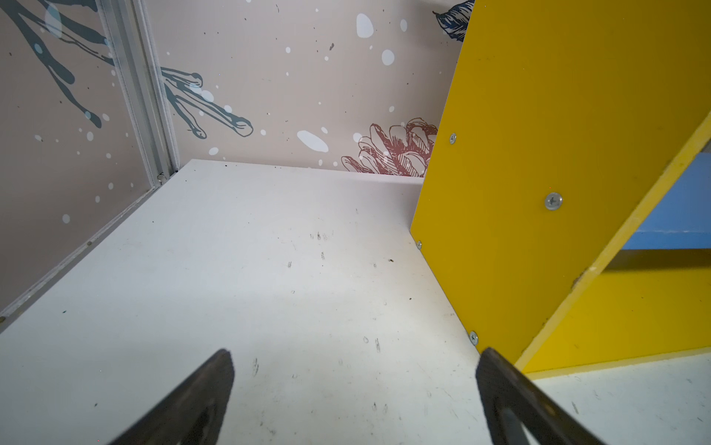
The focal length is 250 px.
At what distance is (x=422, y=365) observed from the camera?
208 millimetres

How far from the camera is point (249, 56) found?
421mm

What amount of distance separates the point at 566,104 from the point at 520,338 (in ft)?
0.488

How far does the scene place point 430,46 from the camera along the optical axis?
0.455 m

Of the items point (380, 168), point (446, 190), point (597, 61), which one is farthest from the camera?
point (380, 168)

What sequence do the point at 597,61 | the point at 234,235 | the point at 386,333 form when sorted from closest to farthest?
the point at 597,61 → the point at 386,333 → the point at 234,235

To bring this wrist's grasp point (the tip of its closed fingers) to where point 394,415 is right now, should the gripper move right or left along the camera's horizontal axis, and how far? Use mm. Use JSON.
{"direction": "right", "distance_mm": 29}

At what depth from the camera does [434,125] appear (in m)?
0.524

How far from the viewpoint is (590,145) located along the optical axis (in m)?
0.137

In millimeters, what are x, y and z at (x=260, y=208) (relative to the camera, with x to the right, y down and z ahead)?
(-137, -11, 367)

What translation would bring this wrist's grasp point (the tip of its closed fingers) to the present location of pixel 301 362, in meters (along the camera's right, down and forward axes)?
(-0.041, 0.057, 0.104)

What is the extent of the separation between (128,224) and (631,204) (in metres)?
0.442

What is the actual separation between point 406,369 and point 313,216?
0.740ft

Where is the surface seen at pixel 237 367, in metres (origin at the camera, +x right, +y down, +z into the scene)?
(-0.088, 0.106, 0.188)

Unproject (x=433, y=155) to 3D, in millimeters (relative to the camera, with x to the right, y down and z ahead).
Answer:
(97, -69, 304)

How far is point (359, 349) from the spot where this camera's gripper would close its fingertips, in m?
0.131

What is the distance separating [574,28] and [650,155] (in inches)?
3.30

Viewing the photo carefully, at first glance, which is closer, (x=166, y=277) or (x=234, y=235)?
(x=166, y=277)

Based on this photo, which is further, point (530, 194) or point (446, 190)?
point (446, 190)

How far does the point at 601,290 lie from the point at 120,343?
48.6 centimetres

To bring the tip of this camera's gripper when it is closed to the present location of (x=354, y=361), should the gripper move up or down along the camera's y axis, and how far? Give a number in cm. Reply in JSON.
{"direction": "down", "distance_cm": 5.9}

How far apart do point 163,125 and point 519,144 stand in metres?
0.530

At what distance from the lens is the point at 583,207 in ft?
0.462

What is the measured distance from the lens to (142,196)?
1.423ft

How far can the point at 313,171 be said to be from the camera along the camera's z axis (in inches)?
19.79

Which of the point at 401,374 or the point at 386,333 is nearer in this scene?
the point at 401,374

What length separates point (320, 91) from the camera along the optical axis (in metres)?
0.463
